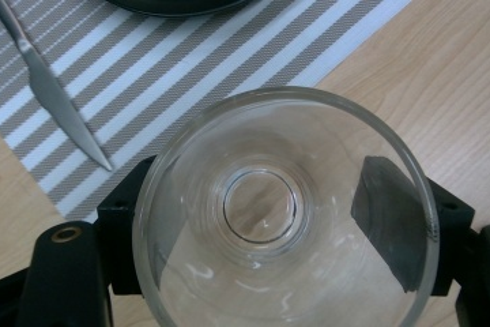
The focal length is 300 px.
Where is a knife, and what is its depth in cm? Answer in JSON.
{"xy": [56, 96], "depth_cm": 22.4}
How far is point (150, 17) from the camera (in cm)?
22.8
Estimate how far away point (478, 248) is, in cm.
6.6
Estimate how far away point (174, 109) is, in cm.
22.0
